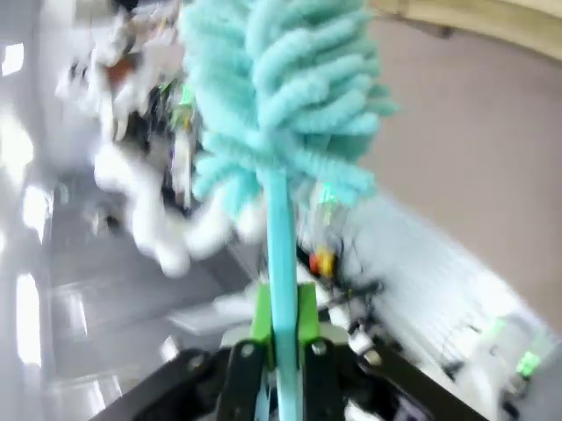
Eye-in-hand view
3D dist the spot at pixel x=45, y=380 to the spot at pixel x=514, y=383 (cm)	379.8
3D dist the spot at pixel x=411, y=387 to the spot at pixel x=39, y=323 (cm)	418.2
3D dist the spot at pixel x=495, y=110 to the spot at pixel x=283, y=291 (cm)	58.2
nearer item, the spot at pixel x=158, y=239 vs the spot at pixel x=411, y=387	spot at pixel x=411, y=387
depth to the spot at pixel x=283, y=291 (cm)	11.3
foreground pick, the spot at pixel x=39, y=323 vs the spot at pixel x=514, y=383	spot at pixel x=514, y=383
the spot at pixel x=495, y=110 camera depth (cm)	47.4
